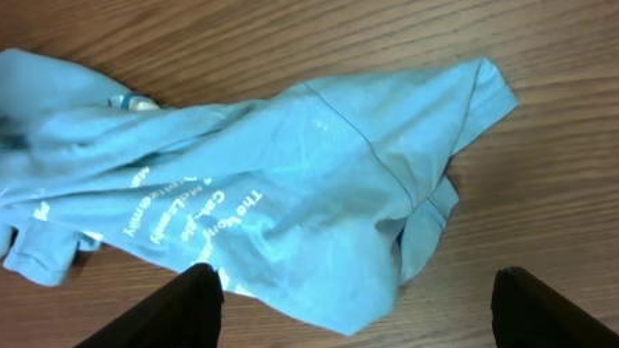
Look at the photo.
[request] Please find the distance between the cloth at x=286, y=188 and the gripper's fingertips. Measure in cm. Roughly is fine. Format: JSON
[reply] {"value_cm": 23}
